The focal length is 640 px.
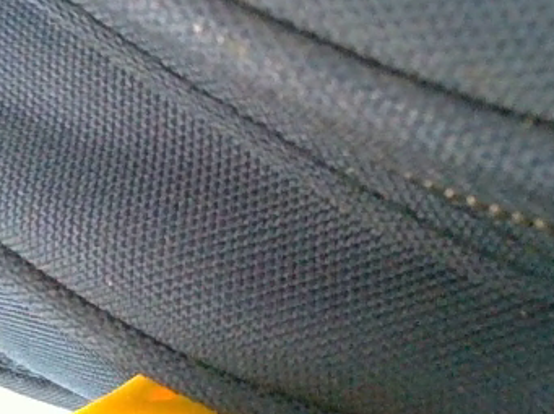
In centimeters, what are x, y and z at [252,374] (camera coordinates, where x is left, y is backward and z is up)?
(0.3, -6.9, -1.8)

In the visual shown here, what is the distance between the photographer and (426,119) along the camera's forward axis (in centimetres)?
5.7

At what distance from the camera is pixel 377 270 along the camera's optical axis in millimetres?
66

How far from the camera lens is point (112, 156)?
7.0cm

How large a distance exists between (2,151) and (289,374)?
0.138 ft

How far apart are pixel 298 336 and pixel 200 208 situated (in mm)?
17

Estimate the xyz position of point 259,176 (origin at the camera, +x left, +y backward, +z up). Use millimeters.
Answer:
(2, -66, 3)

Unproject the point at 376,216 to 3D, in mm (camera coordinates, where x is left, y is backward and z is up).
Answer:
(-9, -63, -1)

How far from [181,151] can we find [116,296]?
18mm

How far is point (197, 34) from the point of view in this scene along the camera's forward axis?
60 millimetres

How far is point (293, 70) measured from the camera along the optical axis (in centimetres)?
5.8

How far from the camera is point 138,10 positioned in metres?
0.060

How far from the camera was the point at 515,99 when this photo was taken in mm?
56

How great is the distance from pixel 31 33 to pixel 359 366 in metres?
0.052

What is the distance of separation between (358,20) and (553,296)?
32 mm

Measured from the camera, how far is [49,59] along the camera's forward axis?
0.070m

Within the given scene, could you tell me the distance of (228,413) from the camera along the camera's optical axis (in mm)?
69
